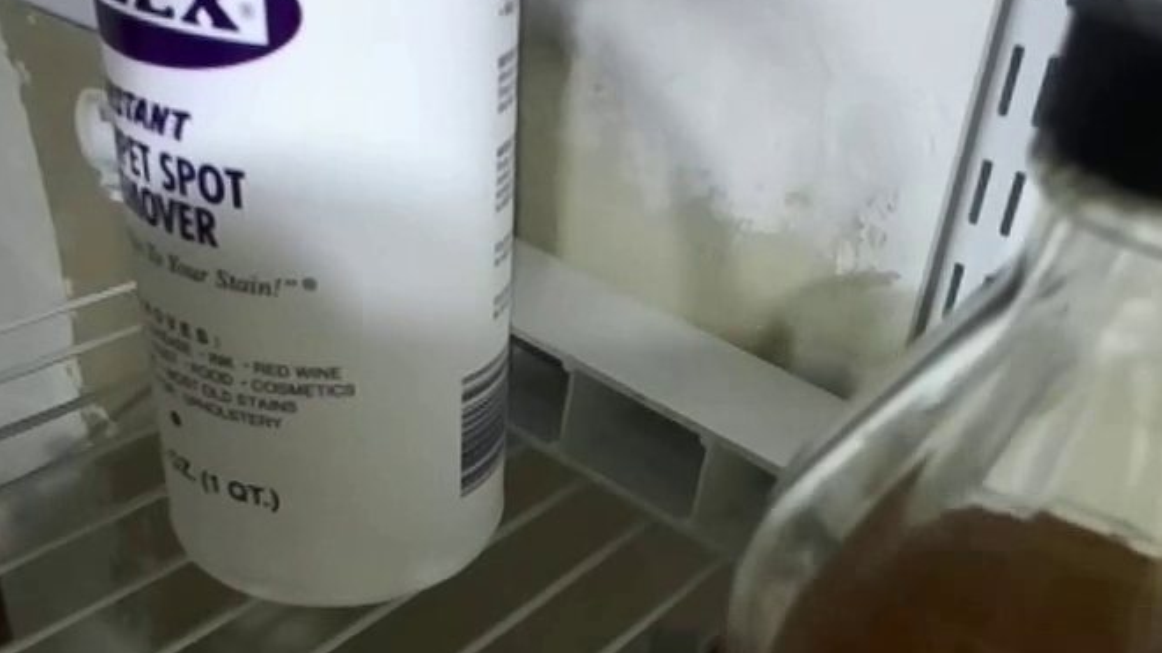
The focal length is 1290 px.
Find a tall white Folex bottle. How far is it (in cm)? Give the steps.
Position in the image: (337, 264)
Opposite edges: (131, 241), (511, 241)
Size in pixels = 511 − 131 = 380 px
Real size ≈ 7.5 cm
Depth = focal length × real size / size in pixels = 1290 × 7.5 / 380 = 25.5 cm
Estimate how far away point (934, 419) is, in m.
0.129
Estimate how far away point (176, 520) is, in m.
0.305
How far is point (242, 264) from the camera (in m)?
0.251
